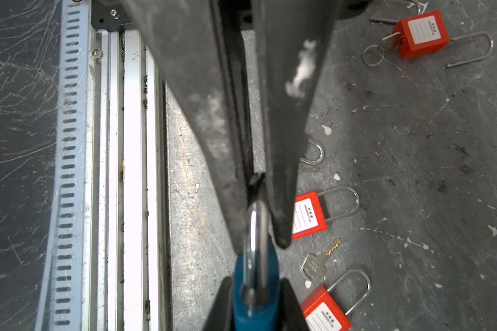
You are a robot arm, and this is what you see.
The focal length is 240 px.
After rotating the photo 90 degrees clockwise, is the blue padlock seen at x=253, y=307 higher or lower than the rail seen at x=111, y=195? lower
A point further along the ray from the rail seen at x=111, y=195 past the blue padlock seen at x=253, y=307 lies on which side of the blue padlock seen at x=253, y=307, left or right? right
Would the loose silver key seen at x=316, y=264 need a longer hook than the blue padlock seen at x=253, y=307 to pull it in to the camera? yes
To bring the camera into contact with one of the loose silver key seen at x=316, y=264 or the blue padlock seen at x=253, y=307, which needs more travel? the loose silver key
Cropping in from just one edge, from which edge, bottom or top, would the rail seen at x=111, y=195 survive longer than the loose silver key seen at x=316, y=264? bottom
